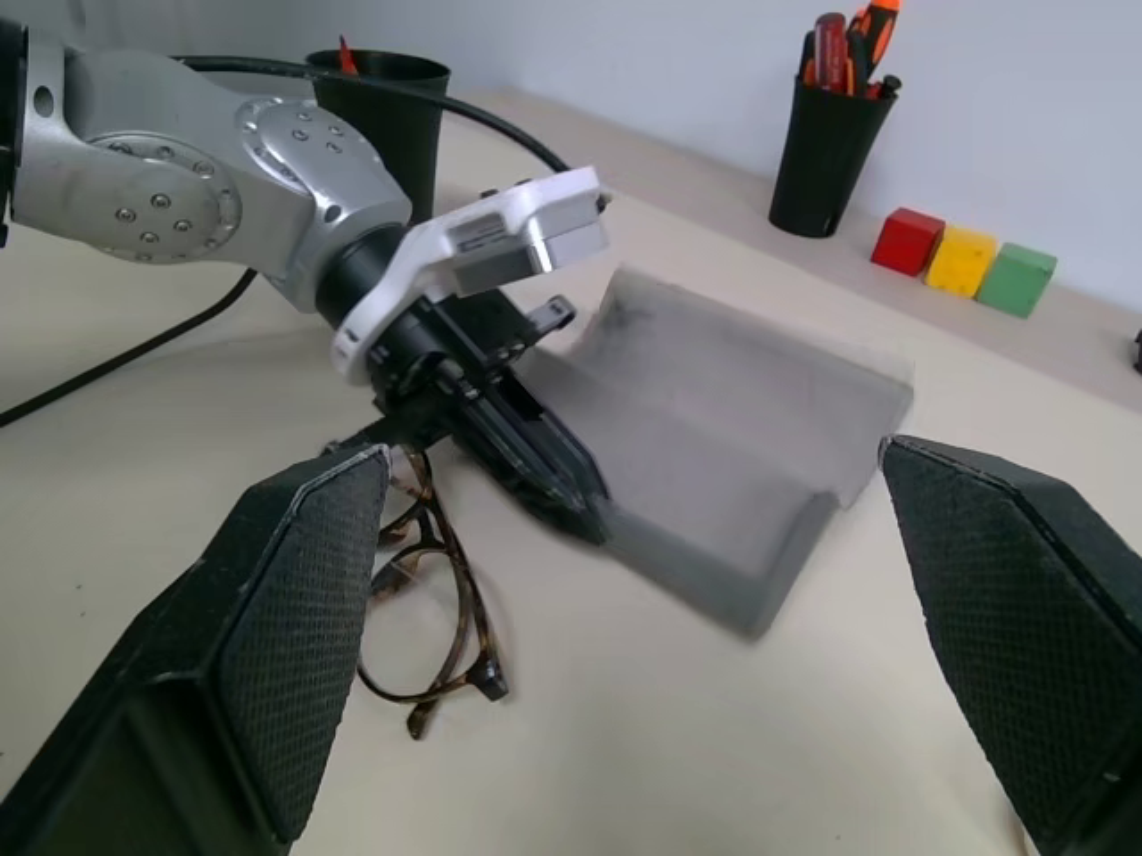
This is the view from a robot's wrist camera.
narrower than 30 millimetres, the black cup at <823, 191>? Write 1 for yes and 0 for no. 0
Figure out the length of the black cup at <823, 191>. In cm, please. about 11.3 centimetres
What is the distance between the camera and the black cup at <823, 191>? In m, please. about 0.573 metres
